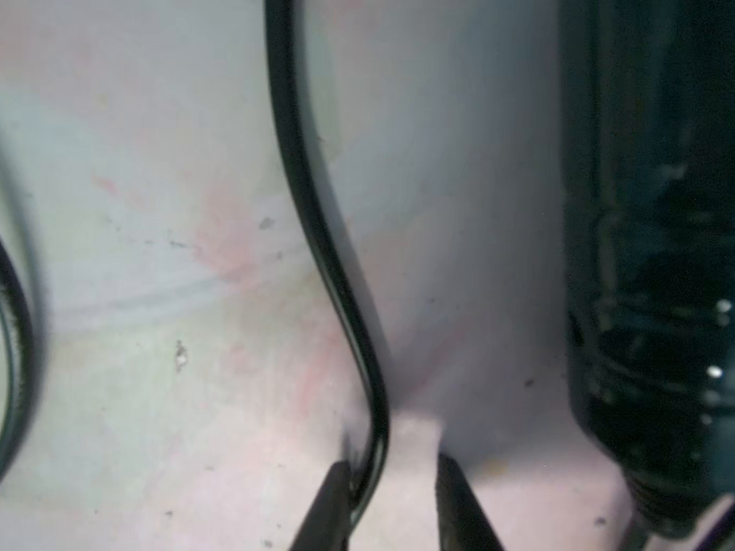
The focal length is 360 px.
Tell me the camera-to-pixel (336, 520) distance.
Around 7.9 cm.
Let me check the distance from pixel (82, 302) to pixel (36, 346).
2.1 cm
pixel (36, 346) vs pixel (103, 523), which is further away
Looks like pixel (103, 523).
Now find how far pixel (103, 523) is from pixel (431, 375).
Estimated: 11.9 cm.
